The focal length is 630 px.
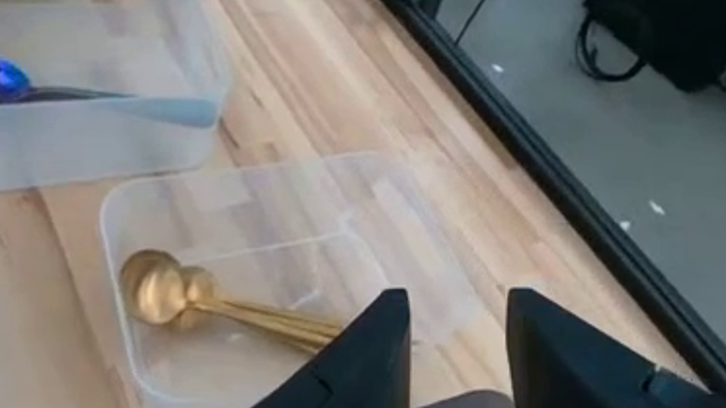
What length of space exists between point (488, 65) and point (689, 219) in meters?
0.863

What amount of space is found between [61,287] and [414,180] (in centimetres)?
28.6

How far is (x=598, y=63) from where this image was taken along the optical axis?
2405 mm

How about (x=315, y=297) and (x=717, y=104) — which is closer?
(x=315, y=297)

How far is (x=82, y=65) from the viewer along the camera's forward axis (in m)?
0.541

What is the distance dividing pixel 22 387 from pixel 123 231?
121 mm

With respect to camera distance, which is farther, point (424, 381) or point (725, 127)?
point (725, 127)

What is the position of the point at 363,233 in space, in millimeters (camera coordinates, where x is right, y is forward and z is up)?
(2, 506, -23)

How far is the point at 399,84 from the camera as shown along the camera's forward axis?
64.1 cm

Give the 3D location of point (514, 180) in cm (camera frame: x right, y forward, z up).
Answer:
(14.4, 59.2, 2.2)

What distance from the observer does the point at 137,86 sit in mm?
545

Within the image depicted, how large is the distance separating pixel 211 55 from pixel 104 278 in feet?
0.750

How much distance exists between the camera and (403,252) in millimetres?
502

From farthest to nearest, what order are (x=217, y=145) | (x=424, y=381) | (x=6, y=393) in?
(x=217, y=145) > (x=424, y=381) > (x=6, y=393)

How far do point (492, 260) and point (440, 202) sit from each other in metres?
0.069

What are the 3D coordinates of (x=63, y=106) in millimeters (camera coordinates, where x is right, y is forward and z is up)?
(-190, 416, 62)

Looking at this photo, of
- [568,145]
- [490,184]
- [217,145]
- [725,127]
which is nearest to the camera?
[217,145]

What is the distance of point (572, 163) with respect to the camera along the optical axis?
6.592 feet

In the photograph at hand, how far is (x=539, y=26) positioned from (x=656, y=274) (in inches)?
85.79

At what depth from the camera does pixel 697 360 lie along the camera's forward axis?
0.491 meters

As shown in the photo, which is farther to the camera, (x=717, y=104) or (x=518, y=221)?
(x=717, y=104)

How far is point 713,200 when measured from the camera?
205.4 centimetres

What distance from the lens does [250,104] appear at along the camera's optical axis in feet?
1.863
